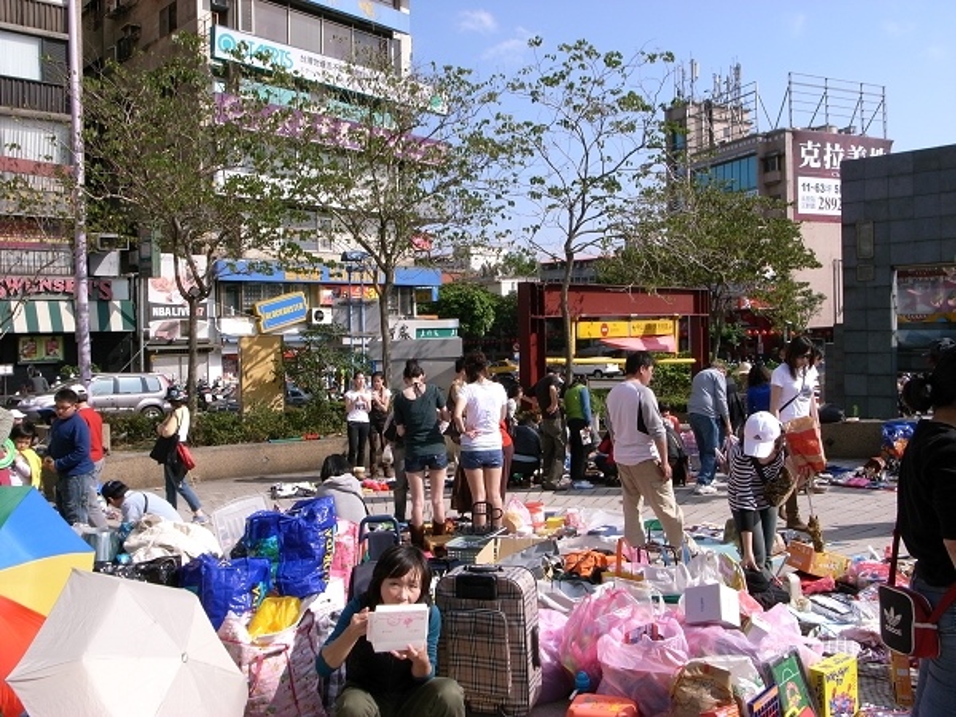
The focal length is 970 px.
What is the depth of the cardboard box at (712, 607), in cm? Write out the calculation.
Edge pixels: (684, 604), (739, 604)
Actual size ≈ 28.1 cm
Size in pixels = 739 − 684 = 55 px
Distance from the camera = focal length × actual size ÷ size in pixels = 970 × 28.1 ÷ 55 = 495.6 cm
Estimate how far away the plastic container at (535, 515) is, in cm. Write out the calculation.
Edge pixels: (532, 500), (543, 528)
Actual size ≈ 28.4 cm
Size in pixels = √((543 − 532)² + (528 − 500)²) = 30 px
Distance from the camera = focal length × actual size ÷ size in pixels = 970 × 28.4 ÷ 30 = 918.3 cm
